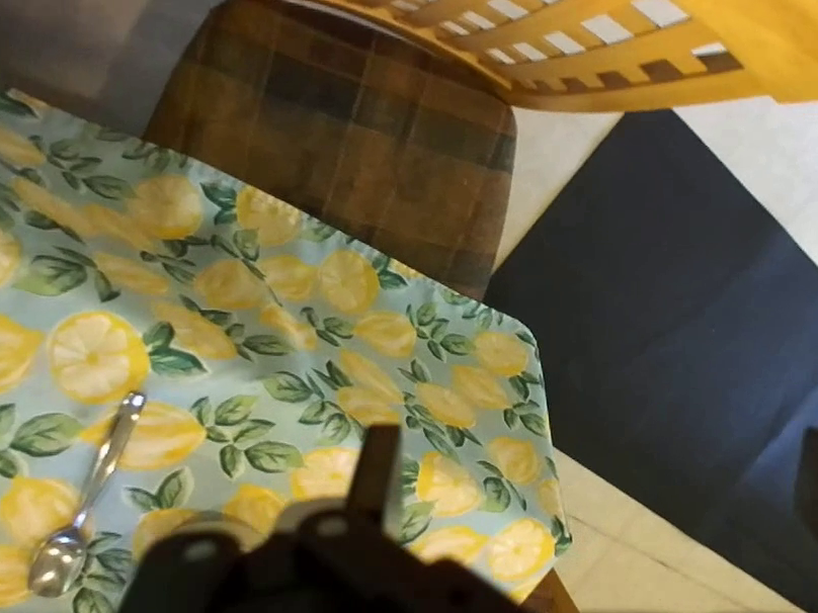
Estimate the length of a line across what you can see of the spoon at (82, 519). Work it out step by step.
Physical span ≈ 17.5 cm
Opposite edges: (39, 595), (136, 425)
Span in pixels = √((136 - 39)² + (595 - 425)²) = 196 px
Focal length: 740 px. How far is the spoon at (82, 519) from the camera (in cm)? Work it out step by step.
Depth = focal length × physical span / span in pixels = 740 × 17.5 / 196 = 66.1 cm
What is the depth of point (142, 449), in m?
0.630
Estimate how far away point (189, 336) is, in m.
0.616
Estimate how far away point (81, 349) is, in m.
0.581
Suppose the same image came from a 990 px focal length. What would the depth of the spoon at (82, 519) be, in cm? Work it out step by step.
Depth = focal length × physical span / span in pixels = 990 × 17.5 / 196 = 88.4 cm
